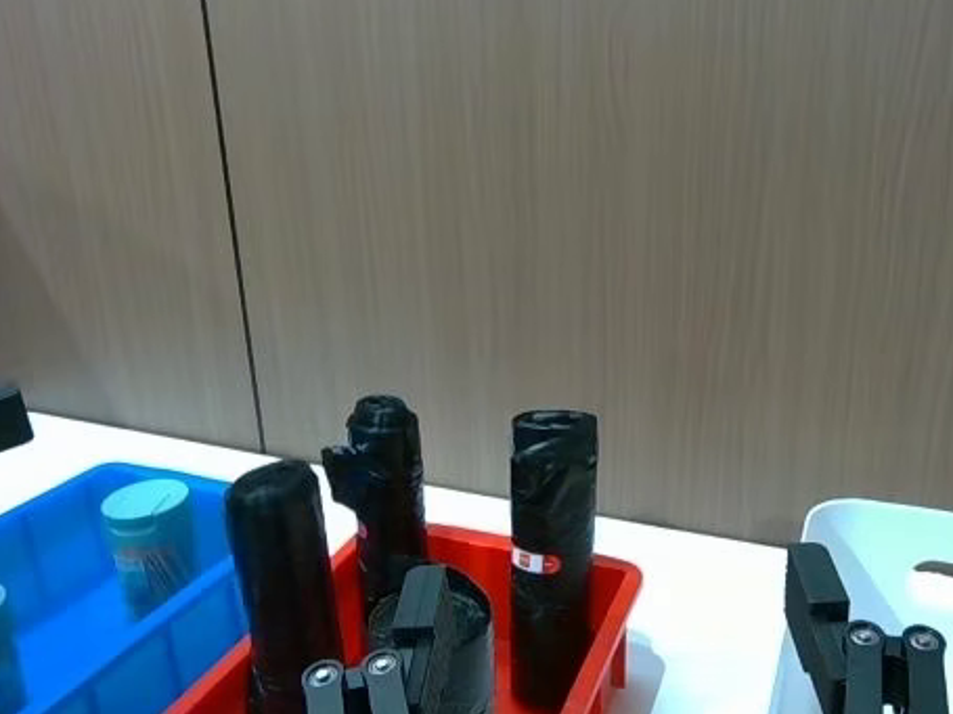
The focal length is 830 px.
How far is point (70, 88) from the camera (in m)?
0.691
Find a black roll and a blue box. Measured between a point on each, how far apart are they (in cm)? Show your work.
Black roll: pixel (275, 520), depth ≈ 36.0 cm
Blue box: pixel (103, 671), depth ≈ 38.9 cm
Difference across the image ≈ 12.3 cm
Depth difference = 38.9 - 36.0 = 2.9 cm
Distance = √(difference across the image² + depth difference²) = √(12.3² + 2.9²) = 12.6 cm
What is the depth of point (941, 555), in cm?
44.5
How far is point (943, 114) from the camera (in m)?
0.500
